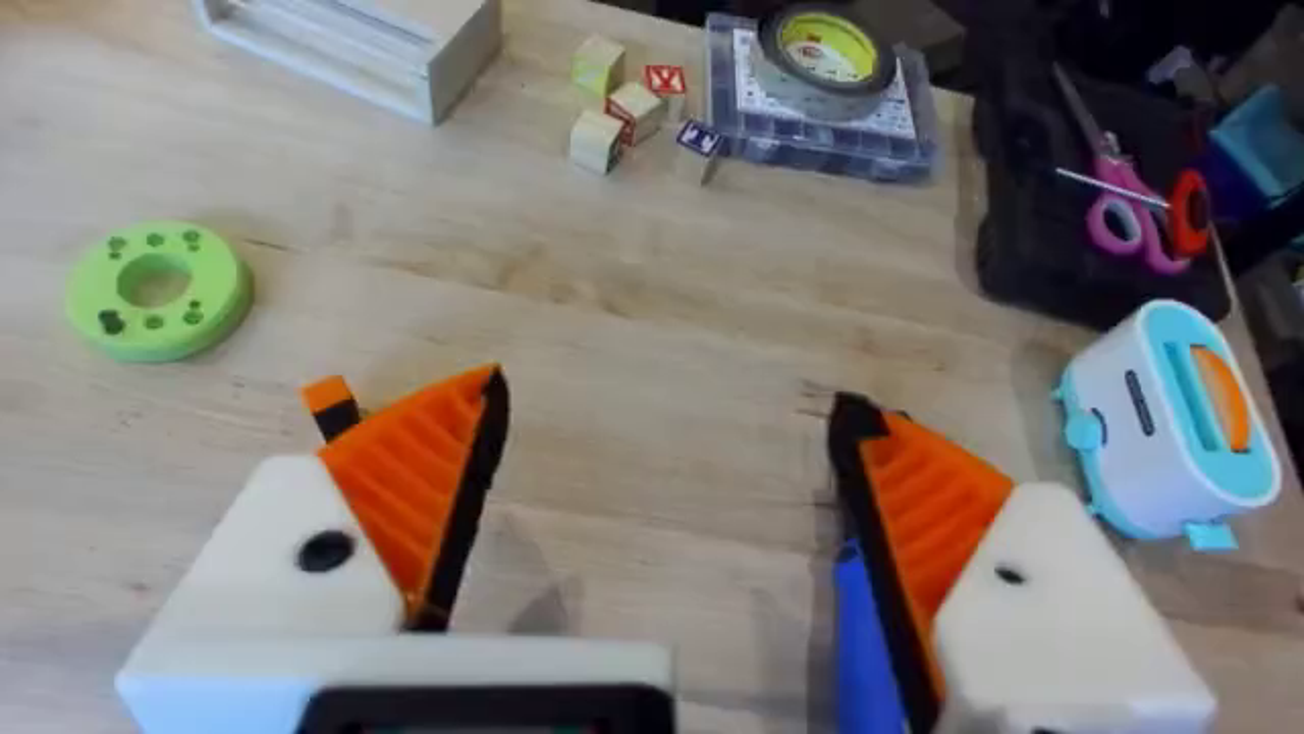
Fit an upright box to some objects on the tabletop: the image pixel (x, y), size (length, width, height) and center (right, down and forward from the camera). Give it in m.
1. green plastic ring: [161, 290], [0.089, 0.087, 0.021], [-0.280, -0.041, 0.432] m
2. small wooden block: [593, 145], [0.034, 0.027, 0.032], [-0.040, -0.161, 0.542] m
3. small wooden block: [697, 145], [0.032, 0.030, 0.030], [0.033, -0.158, 0.557] m
4. small wooden block: [642, 113], [0.038, 0.034, 0.031], [-0.014, -0.189, 0.563] m

